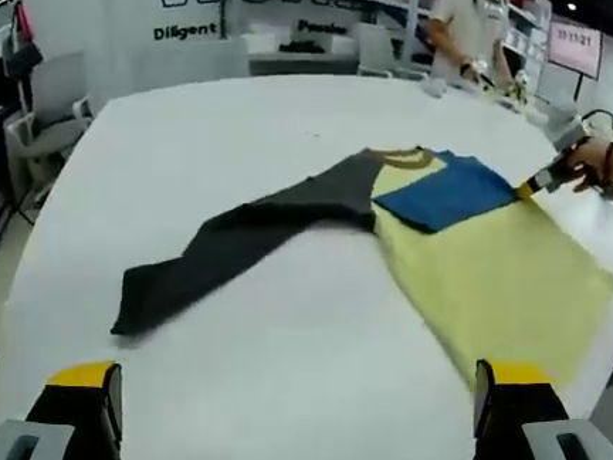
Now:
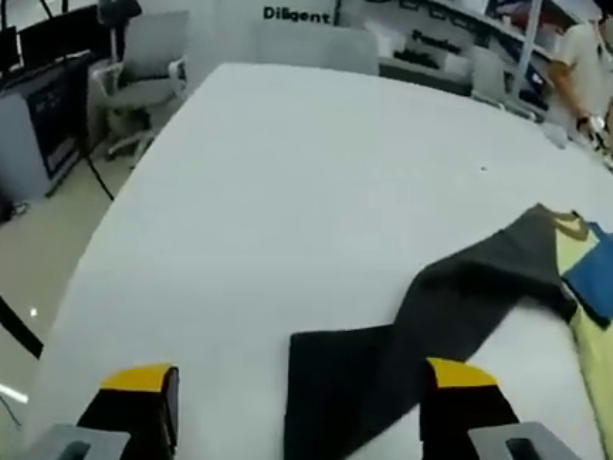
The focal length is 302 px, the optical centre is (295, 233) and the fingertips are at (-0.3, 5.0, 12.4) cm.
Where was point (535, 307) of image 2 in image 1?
[334, 227]
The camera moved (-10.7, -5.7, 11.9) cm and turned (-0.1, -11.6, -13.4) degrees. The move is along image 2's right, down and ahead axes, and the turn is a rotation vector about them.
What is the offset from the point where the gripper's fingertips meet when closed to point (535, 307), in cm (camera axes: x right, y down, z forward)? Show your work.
Match in image 1: (334, 227)
Lens distortion: too large to triangulate
Depth ≈ 20.3 cm
Right of the camera ≈ 21.8 cm
Down from the camera ≈ 6.7 cm
Offset = (right, down, depth) - fingertips = (21.8, 6.7, 20.3) - (-0.3, 5.0, 12.4) = (22.1, 1.7, 7.9) cm
Is that point where the fingertips would close? no
